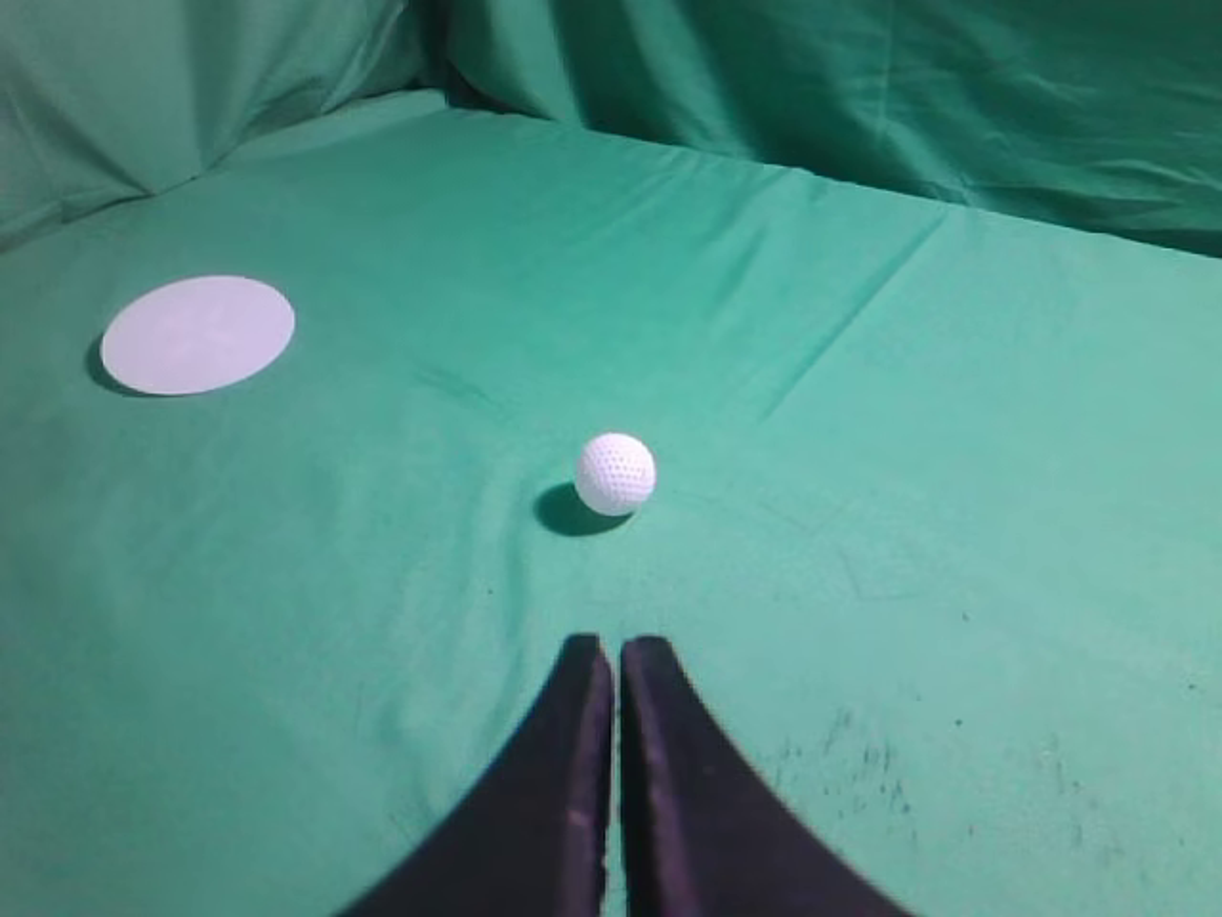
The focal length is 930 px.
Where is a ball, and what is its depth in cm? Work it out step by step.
Location: (617, 472)
Endpoints: (575, 473), (655, 473)
Size in pixels = 655 - 575 = 80 px
Physical size ≈ 3.8 cm
Distance from the camera = focal length * physical size / size in pixels = 930 * 3.8 / 80 = 44.2 cm
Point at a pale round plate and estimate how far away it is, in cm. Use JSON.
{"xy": [197, 335], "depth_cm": 60.8}
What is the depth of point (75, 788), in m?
0.366
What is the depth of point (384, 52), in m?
0.872
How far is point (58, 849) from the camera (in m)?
0.346
